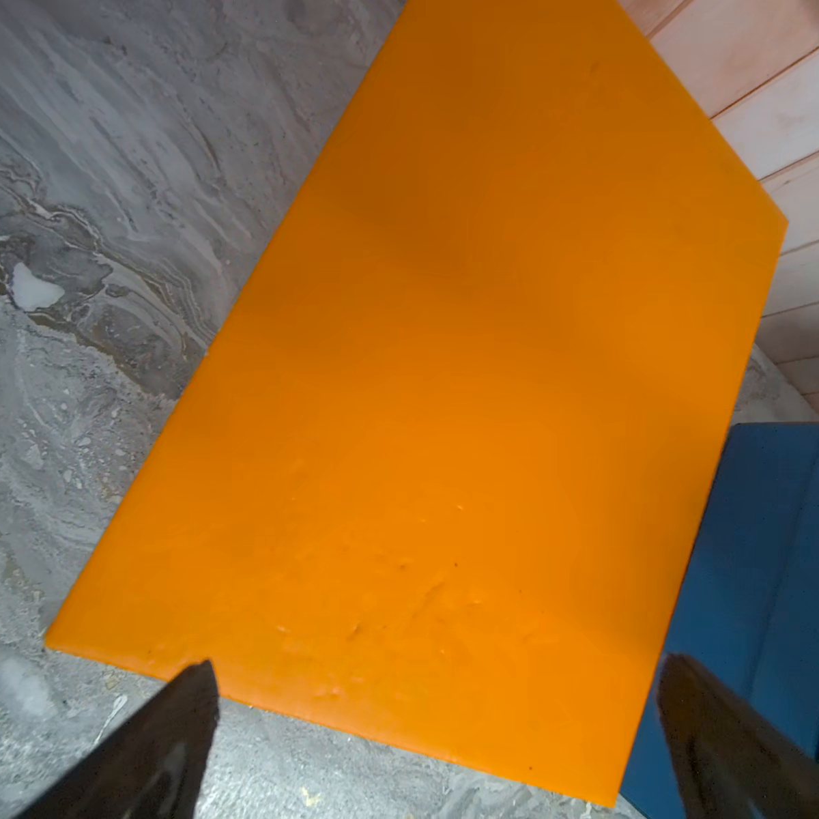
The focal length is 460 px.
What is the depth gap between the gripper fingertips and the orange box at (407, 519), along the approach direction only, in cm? Roughly 7.8 cm.
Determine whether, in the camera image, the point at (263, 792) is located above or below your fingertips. In the camera image, the point at (263, 792) is below the fingertips.
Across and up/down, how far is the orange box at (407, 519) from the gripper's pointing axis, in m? Move the gripper 0.012 m left and 0.023 m down.
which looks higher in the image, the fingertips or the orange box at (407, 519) The orange box at (407, 519) is higher in the image.
